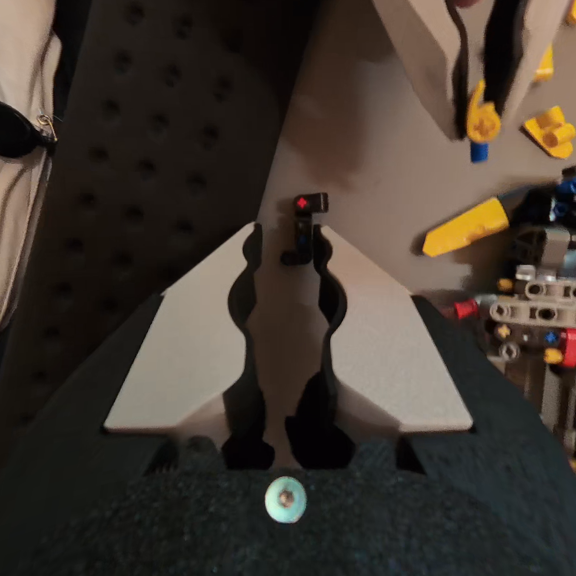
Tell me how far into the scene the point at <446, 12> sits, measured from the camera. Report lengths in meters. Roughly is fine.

About 0.08 m.

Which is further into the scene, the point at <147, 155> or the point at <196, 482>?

The point at <147, 155>.

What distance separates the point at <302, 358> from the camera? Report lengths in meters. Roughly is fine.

About 0.17 m.

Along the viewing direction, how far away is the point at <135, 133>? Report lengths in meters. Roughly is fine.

About 0.15 m.

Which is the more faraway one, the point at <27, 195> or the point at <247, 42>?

The point at <27, 195>.

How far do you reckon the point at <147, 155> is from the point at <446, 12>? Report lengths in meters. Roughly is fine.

About 0.12 m.

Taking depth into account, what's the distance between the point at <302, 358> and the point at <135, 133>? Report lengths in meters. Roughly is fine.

About 0.13 m.

